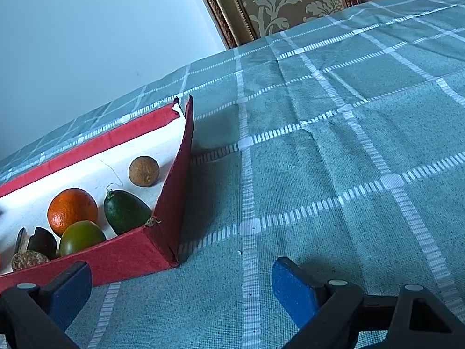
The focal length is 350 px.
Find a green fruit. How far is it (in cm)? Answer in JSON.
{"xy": [127, 211], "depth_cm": 23.1}
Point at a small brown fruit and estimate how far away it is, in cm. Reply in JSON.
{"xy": [143, 169], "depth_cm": 29.1}
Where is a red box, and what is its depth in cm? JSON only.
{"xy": [145, 250], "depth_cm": 19.6}
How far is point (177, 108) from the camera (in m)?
0.346
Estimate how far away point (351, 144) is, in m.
0.219
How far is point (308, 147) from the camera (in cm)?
24.2
